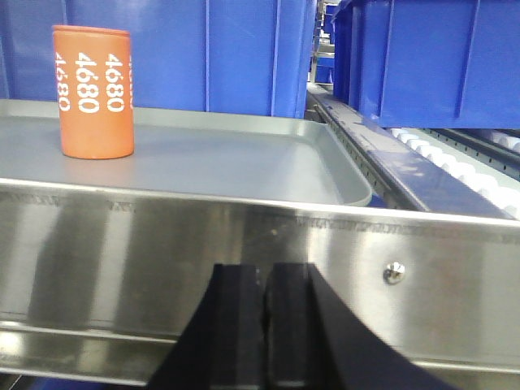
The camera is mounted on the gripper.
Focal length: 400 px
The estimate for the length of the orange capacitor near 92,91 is 82 millimetres.
